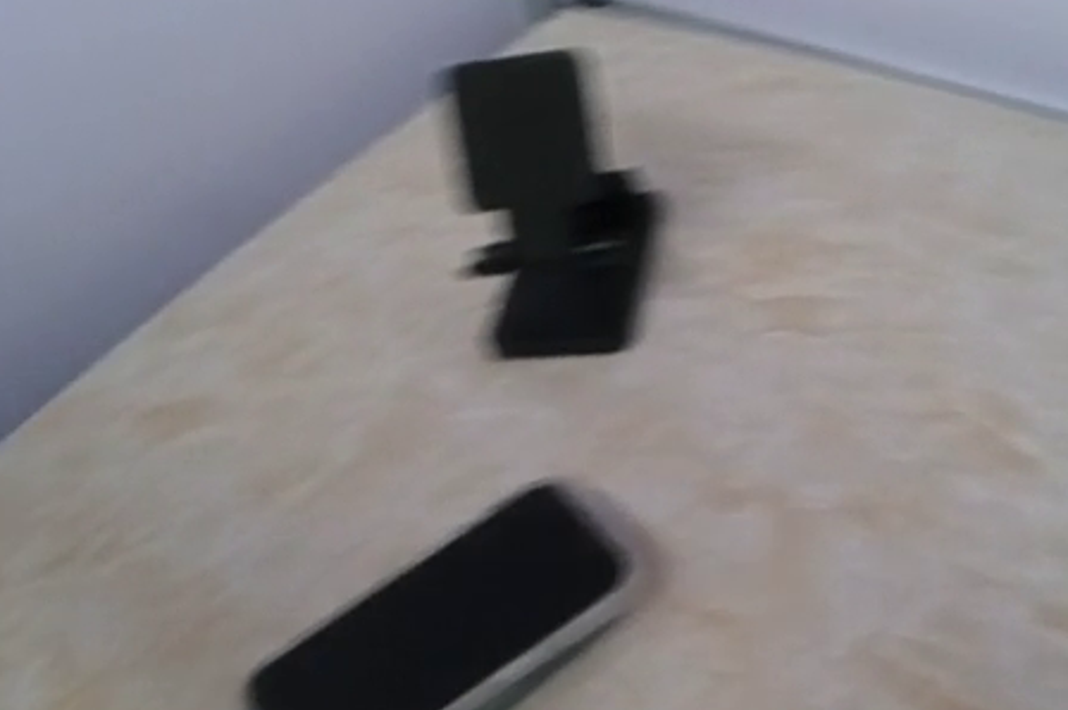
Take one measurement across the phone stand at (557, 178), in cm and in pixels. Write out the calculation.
Physical size: about 13.6 cm
Endpoints: (546, 52), (573, 353)
Apparent size = sqrt((573 - 546)^2 + (353 - 52)^2) = 302 px
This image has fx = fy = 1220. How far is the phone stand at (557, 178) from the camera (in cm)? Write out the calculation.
Distance from the camera = focal length * physical size / apparent size = 1220 * 13.6 / 302 = 54.9 cm
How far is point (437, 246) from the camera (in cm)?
64.2
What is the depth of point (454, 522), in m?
0.505
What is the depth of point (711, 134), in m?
0.654
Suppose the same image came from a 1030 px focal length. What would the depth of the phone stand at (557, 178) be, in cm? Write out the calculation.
Distance from the camera = focal length * physical size / apparent size = 1030 * 13.6 / 302 = 46.4 cm
